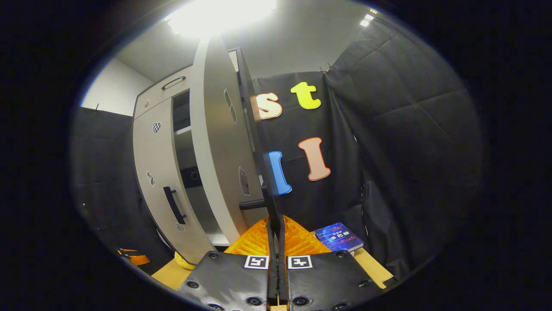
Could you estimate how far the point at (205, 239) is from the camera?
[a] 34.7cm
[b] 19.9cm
a

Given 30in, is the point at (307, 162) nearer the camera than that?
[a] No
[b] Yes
a

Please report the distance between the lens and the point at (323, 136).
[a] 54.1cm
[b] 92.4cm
b

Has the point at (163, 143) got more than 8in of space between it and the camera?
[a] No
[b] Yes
b

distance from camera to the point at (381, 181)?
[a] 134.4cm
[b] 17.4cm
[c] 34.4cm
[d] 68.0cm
d

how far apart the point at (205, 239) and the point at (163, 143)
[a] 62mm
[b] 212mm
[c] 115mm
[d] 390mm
d

